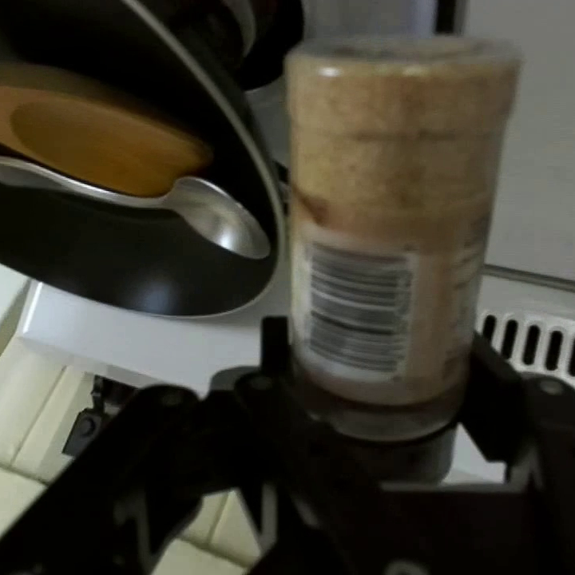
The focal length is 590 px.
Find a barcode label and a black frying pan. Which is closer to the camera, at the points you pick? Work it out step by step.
Barcode label: at (354, 310), depth ≈ 12.4 cm
Black frying pan: at (123, 256), depth ≈ 34.2 cm
Comparison: 12.4 < 34.2
Closer to the camera: barcode label
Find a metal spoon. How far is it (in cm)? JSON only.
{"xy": [198, 200], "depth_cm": 26.3}
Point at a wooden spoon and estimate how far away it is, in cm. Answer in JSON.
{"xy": [70, 122], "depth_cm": 23.1}
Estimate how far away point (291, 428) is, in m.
0.103
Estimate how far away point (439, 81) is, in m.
0.098
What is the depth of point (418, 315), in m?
0.121
